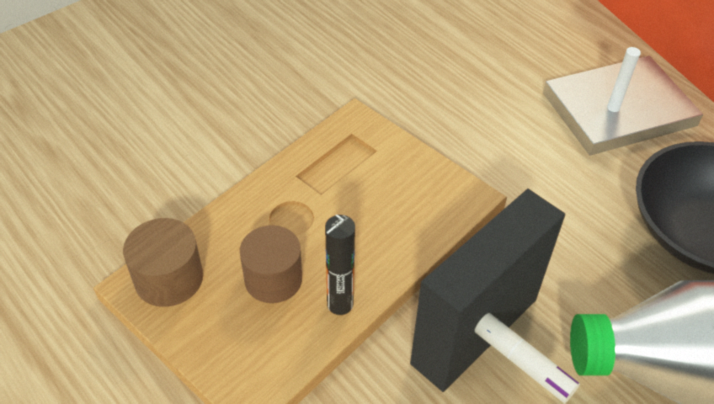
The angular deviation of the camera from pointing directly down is 40 deg.
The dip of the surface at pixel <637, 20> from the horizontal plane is 90 deg.
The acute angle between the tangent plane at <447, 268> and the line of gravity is 90 deg.
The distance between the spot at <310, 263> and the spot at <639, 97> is 10 inches.
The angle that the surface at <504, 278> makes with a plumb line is 1 deg.
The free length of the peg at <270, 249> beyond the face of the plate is 1 inch.
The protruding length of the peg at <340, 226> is 3 inches.
